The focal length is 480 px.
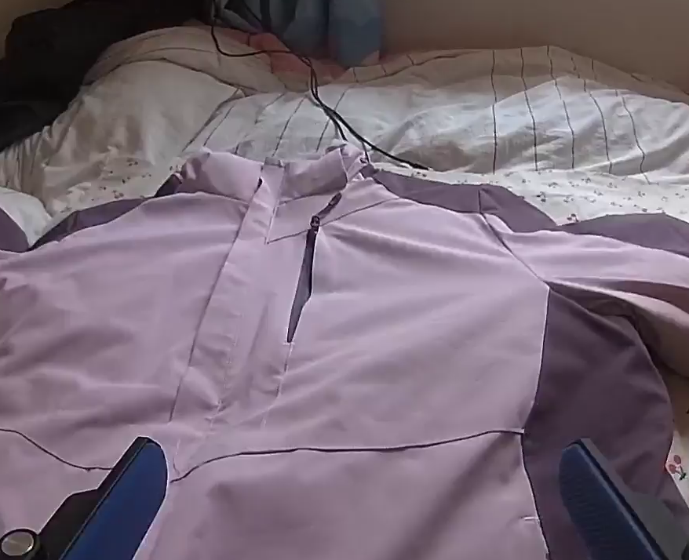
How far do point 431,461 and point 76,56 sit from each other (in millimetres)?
785

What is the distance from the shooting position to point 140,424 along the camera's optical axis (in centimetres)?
25.5

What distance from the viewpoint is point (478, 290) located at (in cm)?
30.7

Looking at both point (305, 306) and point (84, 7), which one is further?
point (84, 7)

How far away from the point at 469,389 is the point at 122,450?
194 mm

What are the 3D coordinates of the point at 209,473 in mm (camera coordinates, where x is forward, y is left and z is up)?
(227, 70, -98)

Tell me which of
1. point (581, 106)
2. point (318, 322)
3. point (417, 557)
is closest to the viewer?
point (417, 557)

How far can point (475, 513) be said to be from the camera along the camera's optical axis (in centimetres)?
18.9

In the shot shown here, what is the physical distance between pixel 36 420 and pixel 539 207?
489mm

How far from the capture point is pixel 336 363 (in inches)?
10.91

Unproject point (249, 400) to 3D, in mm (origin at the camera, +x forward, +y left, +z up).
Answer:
(265, 54, -68)

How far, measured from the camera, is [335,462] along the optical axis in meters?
0.218

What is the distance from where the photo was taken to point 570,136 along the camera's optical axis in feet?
1.874

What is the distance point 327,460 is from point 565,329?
151 millimetres

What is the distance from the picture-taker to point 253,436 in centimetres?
24.3

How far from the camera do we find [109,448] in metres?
0.240

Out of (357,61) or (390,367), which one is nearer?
(390,367)

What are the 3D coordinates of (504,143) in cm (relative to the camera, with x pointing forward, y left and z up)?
(57.4, -20.0, 17.4)

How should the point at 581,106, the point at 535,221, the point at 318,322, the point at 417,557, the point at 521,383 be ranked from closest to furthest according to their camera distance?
the point at 417,557 < the point at 521,383 < the point at 318,322 < the point at 535,221 < the point at 581,106

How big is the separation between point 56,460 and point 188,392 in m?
0.093

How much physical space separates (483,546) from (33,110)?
0.786 metres

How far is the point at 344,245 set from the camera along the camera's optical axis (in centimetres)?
37.7
